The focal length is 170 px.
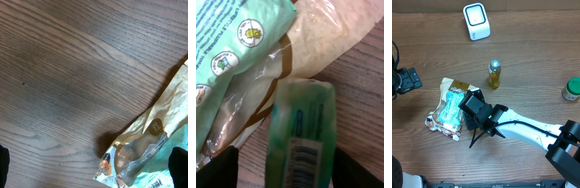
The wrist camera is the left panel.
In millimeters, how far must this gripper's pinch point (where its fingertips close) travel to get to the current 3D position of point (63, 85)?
150

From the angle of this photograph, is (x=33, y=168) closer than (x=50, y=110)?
No

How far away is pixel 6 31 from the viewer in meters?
0.210

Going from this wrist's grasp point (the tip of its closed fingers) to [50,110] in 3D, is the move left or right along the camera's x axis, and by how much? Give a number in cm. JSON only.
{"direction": "left", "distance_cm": 5.7}

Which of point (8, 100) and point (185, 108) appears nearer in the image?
point (185, 108)

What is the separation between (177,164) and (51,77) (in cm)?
18.2

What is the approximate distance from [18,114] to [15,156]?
0.074m

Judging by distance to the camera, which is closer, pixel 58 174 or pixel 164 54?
pixel 164 54

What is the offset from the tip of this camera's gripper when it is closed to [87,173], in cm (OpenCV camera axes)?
(-0.7, 9.5, 18.0)

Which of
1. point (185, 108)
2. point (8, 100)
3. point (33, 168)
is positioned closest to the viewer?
point (185, 108)

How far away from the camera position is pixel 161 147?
21.4 centimetres

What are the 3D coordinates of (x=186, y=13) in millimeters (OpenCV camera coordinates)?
(116, -101, 216)

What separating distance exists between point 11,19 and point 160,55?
0.197 metres

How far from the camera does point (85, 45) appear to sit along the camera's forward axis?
219 mm

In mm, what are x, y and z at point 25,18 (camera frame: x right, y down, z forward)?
(-85, -95, 206)

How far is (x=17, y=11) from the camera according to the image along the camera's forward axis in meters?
0.204

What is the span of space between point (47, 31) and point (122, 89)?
12.5cm

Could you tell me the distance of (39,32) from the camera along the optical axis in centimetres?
21.2

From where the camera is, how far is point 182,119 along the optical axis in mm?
211

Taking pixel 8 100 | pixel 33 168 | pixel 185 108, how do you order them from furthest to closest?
pixel 33 168
pixel 8 100
pixel 185 108

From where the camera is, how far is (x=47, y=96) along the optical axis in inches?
9.29

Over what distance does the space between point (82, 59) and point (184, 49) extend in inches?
5.29

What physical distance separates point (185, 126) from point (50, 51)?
192 mm

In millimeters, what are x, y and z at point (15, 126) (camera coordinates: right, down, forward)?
(-117, 49, 247)

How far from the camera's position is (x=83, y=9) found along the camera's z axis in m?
0.208

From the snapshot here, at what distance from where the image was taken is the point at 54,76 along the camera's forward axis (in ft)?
0.750

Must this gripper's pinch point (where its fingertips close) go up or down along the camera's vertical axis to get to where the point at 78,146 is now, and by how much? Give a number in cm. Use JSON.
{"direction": "down", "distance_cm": 4.7}
